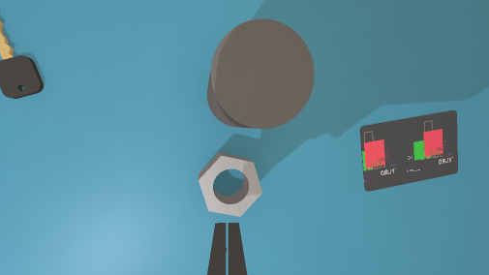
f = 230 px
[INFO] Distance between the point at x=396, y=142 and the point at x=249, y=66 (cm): 15.8
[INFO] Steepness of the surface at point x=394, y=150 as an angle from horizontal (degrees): 0
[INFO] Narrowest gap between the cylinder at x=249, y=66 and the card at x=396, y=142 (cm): 7.8
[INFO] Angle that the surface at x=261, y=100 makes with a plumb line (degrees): 90
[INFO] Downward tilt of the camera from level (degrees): 79
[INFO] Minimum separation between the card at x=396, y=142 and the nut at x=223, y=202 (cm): 8.9
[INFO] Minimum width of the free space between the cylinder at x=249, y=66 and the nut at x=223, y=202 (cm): 2.0
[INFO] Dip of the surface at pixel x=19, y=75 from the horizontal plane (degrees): 0
